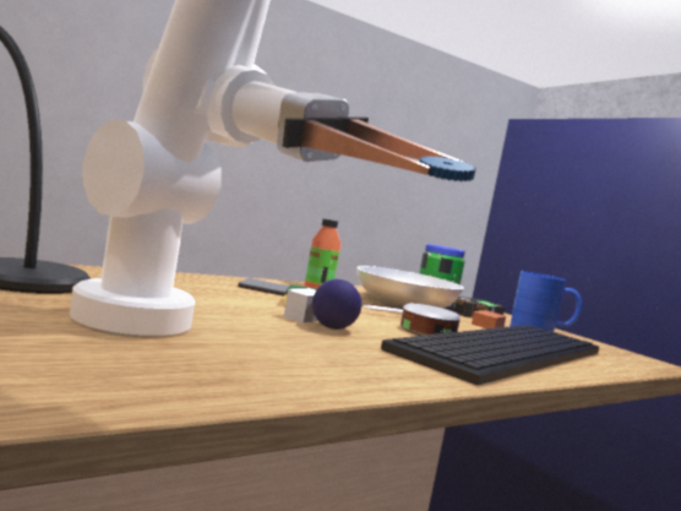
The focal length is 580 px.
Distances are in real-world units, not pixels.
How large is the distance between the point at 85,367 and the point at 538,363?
540mm

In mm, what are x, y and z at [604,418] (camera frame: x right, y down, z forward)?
(554, 342, 1220)

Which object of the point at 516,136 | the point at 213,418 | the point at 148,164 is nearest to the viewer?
the point at 213,418

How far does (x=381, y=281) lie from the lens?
0.988 m

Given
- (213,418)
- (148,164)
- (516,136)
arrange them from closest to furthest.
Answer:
(213,418) → (148,164) → (516,136)

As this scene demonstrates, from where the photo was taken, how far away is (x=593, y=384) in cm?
72.6

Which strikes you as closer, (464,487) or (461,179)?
(461,179)

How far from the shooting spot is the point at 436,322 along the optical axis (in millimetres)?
817

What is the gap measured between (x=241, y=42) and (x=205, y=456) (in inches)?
15.16

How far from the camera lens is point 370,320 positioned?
87.5 cm

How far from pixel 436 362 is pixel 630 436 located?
29.80 inches

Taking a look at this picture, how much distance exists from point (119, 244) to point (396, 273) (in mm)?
678

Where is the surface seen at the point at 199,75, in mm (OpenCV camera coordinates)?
(-133, -170, 543)

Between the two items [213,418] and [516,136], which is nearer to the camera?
[213,418]

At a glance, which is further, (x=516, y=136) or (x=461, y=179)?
(x=516, y=136)

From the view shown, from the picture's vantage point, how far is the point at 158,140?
554mm

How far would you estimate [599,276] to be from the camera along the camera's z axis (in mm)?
1256

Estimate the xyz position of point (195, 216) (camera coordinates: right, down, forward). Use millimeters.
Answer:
(-156, -42, 616)

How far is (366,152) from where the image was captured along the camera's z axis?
445 mm

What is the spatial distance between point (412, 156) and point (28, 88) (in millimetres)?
501

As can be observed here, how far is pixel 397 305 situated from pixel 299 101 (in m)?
0.582

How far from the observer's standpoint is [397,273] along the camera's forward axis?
3.805ft

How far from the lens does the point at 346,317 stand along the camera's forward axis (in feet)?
2.417
